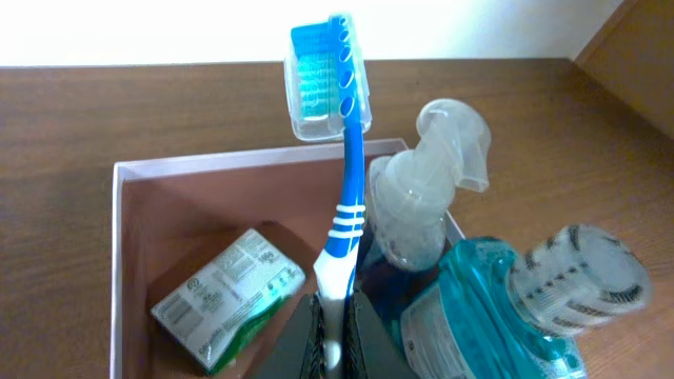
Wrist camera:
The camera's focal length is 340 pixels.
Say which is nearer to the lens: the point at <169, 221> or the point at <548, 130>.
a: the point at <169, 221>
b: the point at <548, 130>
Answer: a
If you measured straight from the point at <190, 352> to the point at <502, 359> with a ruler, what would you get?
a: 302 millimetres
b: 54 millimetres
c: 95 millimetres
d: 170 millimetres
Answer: d
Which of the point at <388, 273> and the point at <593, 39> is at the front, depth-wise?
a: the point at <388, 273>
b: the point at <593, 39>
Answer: a
